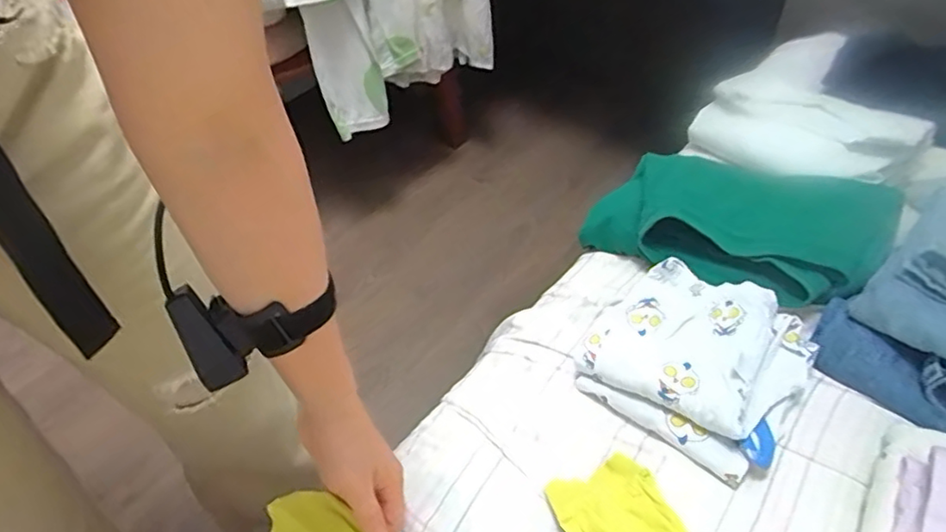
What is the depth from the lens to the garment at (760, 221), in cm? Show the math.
Opposite edges: (590, 208), (889, 252)
Actual size across the line of sight: about 32.4 cm
Apparent size = sqrt((889 - 590)^2 + (252 - 208)^2) = 302 px
Focal length: about 620 px
Distance from the camera = focal length * actual size / apparent size = 620 * 32.4 / 302 = 66.5 cm
